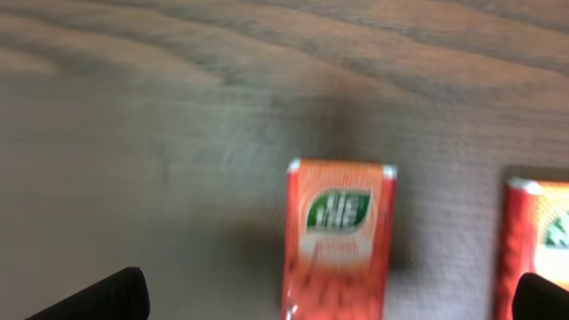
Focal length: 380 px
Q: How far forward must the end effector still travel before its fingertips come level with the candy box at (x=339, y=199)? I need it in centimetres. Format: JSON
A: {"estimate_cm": 3.7}
